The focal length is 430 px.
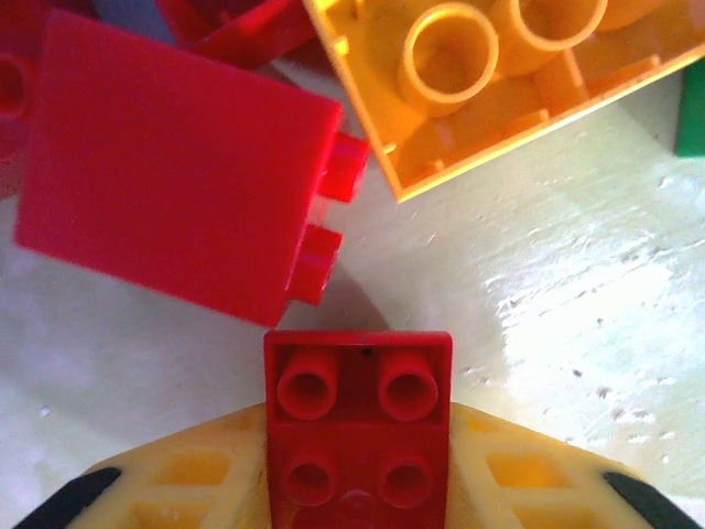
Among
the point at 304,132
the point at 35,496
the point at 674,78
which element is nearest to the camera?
the point at 304,132

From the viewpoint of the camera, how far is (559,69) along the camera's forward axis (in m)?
0.063

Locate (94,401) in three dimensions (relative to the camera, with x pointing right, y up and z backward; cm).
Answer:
(-5.9, -3.2, -9.9)

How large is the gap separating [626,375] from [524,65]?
0.068m

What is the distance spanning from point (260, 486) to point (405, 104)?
0.210ft

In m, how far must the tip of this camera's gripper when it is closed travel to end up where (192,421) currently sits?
0.038

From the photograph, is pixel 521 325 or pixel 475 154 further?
pixel 521 325

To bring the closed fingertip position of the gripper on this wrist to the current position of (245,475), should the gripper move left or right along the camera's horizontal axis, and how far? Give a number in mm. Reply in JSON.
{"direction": "left", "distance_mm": 16}

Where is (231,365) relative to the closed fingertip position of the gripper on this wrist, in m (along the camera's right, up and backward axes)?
(-0.028, 0.007, 0.000)

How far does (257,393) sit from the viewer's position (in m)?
0.096

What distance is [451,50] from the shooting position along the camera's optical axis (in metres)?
0.070

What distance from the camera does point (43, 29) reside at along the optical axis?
0.212 ft

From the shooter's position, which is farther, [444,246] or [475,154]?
[444,246]

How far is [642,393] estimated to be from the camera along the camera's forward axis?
93 millimetres

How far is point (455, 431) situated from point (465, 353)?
0.019m

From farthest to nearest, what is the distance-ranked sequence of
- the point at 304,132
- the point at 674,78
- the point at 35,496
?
the point at 35,496 → the point at 674,78 → the point at 304,132

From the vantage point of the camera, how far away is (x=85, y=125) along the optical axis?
55 mm

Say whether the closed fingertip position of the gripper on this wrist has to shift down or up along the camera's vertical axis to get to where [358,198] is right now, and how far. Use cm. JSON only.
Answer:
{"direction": "up", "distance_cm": 4.3}

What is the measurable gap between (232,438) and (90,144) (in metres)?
0.050

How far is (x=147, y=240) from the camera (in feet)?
0.191

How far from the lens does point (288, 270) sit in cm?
5.8

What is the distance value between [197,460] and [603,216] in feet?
0.285

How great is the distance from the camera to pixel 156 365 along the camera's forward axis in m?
0.096

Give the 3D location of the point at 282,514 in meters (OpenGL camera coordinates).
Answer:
(-0.012, -0.044, -0.075)

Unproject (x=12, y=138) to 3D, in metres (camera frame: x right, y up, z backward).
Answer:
(-0.053, 0.020, -0.067)

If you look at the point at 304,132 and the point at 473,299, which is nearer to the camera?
the point at 304,132
